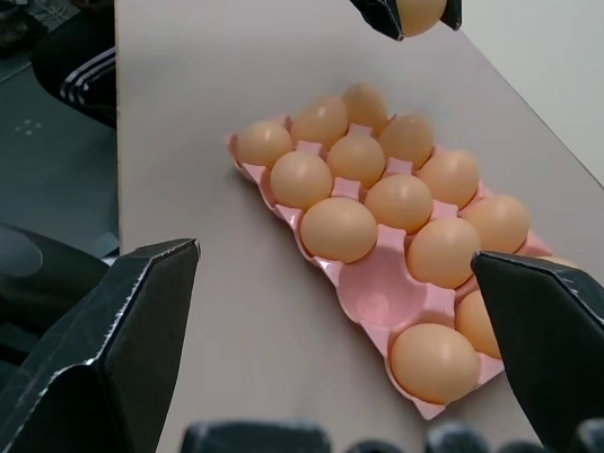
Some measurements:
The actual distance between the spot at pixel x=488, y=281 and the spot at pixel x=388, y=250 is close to 16.1 centimeters.
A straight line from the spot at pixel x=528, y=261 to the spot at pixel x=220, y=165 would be 27.1 centimeters long.
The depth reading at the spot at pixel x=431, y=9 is 26.0 centimeters.
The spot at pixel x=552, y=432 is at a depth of 7.2 centimeters.
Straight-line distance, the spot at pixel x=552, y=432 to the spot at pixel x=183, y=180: 28.6 centimeters.
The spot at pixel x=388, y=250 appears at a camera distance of 25.8 centimeters.
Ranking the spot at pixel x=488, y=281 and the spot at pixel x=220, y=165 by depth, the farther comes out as the spot at pixel x=220, y=165.
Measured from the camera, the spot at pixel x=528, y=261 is 8.6 centimeters away.
